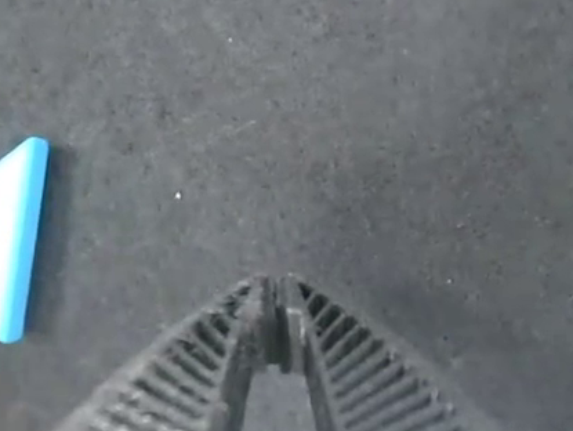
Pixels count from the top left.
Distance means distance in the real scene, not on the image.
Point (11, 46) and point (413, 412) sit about 13.0 cm from each other.
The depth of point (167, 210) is 15.1 cm.
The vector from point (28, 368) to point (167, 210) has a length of 5.0 cm.
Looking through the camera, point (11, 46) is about 15.8 cm away.
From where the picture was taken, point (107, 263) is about 15.3 cm away.
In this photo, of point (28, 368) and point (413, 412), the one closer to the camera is point (413, 412).
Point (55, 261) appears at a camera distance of 15.4 cm.
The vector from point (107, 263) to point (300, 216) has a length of 4.8 cm.
